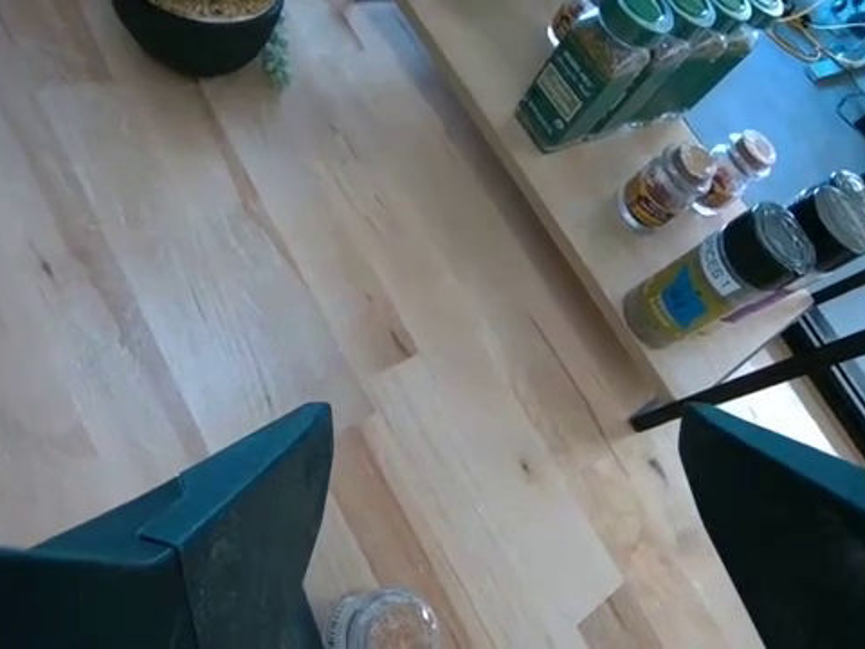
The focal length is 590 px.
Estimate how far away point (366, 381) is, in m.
0.335
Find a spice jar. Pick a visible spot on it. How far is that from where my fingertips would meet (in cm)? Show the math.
Where the fingertips would meet: at (509, 424), depth: about 10.9 cm
Spice jar: at (669, 182), depth: about 38.2 cm
Forward = object depth - fingertip depth = 38.2 - 10.9 = 27.3 cm
Right of the fingertips: about 13.1 cm
Down from the fingertips: about -11.2 cm
Straight-line distance = sqrt(forward^2 + right^2 + down^2) = sqrt(27.3^2 + 13.1^2 + (-11.2)^2) = 32.3 cm
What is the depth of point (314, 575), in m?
0.283
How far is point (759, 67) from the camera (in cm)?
245.0
